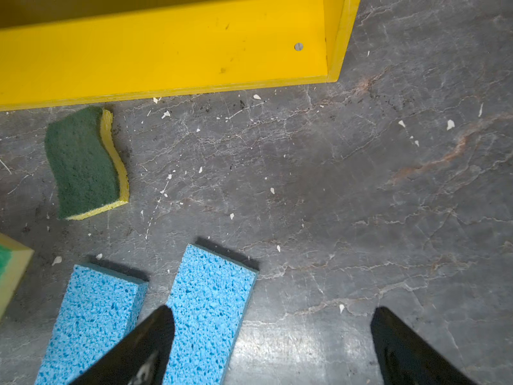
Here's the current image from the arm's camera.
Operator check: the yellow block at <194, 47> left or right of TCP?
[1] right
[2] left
2
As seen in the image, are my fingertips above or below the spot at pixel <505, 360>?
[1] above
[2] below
1
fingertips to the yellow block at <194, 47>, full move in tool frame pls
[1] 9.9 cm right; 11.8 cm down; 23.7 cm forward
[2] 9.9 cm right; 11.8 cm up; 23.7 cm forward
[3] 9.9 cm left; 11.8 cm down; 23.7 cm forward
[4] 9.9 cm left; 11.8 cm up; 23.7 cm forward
4
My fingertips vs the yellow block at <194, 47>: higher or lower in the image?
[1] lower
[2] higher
1
